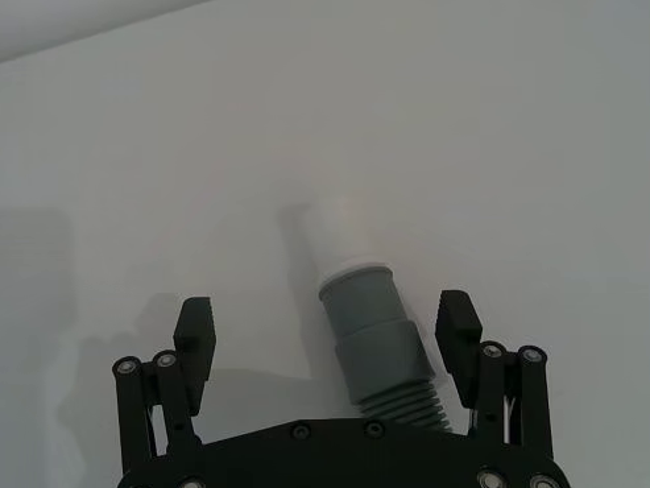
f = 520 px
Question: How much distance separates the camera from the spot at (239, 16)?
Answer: 22.9cm

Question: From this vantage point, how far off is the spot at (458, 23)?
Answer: 24.3cm

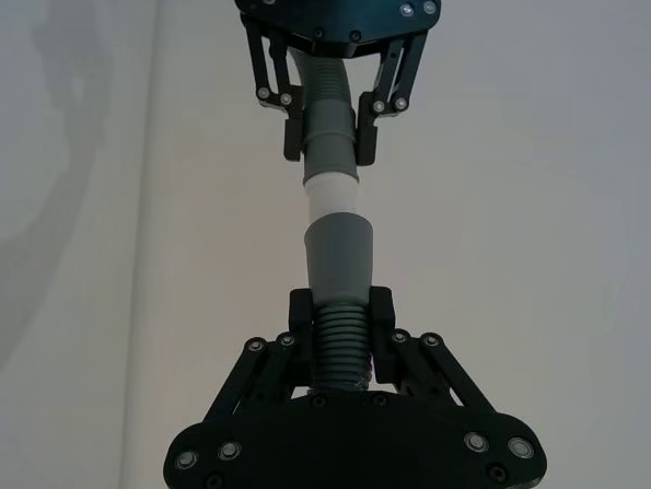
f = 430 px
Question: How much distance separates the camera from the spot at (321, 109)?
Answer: 18.7cm

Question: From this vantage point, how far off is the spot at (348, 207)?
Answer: 17.4cm

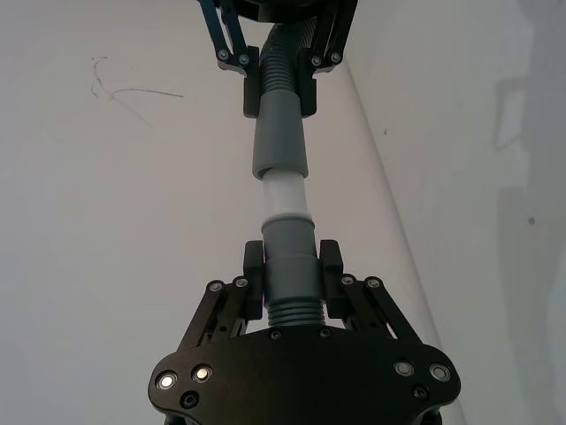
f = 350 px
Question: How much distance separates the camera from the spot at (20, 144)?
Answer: 44.7cm

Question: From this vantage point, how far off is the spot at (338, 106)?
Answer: 56.4cm

